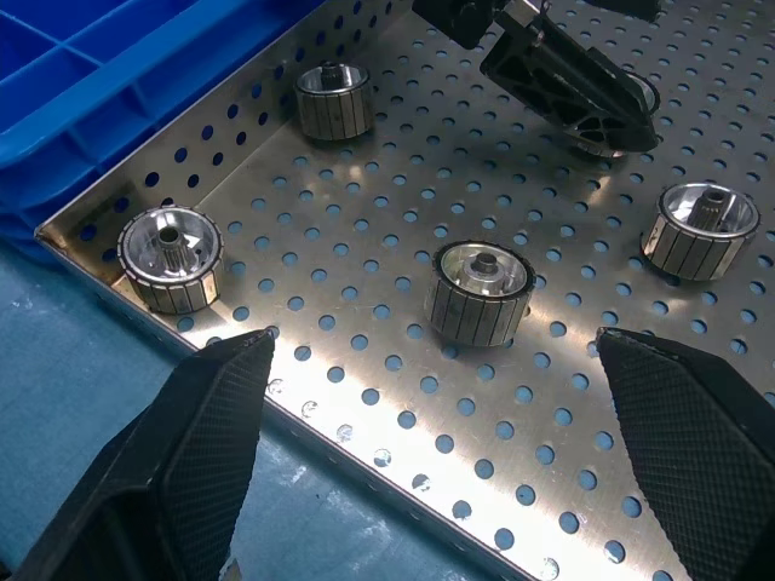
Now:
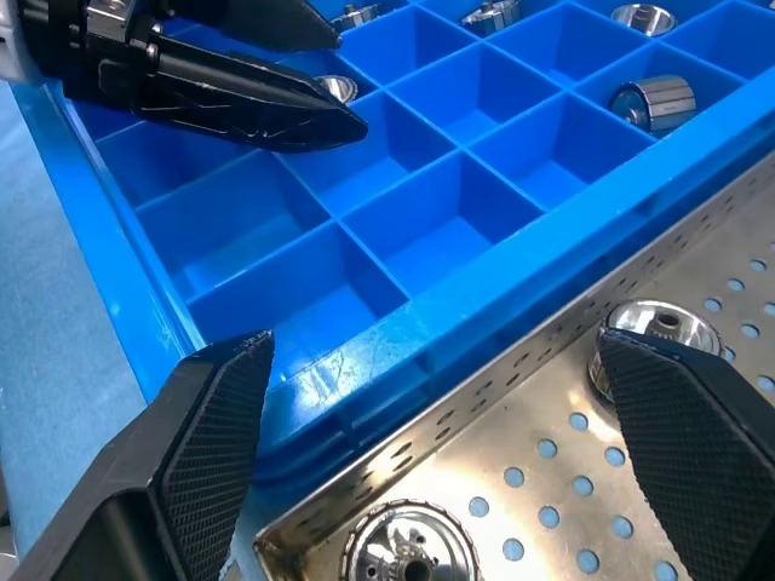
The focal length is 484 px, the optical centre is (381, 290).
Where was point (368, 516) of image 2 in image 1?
[132, 221]
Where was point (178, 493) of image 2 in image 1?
on the gripper
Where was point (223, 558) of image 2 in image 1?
on the gripper
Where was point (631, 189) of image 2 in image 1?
out of view
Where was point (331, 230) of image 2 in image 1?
[66, 54]
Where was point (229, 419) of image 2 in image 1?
on the gripper
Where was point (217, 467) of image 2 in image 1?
on the gripper
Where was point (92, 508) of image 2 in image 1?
on the gripper
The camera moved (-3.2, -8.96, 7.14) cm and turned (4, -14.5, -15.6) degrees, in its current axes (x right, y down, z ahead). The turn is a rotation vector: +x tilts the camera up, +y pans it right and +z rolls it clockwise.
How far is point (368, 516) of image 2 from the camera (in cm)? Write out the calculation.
Match in image 1: (132, 221)
Lens distortion: small
Corrected for the turn = (132, 221) rotated by (-4, 14.5, 15.6) degrees = (292, 217)
Parallax in y = 217 − 516 = -299 px
Pixels from centre = 217 − 290 = -73 px
Depth = (focal length × move down − pixels from centre × move ahead) / parallax = (484 × (-8.96) − (-73) × 7.14) / (-299) = (-4336.64 − (-521.22)) / (-299) = -3815.42 / (-299) = 12.8 cm
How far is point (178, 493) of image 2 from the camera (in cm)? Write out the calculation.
Match in image 1: it moves with the camera, so can't triangulate
Estimated depth ≈ 6.0 cm
